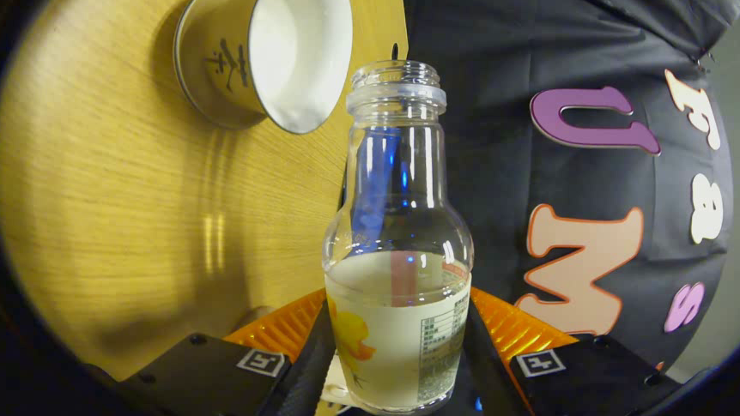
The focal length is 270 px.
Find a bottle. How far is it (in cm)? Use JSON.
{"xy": [398, 242], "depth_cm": 9.2}
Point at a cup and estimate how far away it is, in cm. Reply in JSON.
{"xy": [242, 51], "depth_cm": 8.8}
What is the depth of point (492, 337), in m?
0.086
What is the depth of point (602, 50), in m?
0.580
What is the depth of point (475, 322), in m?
0.100
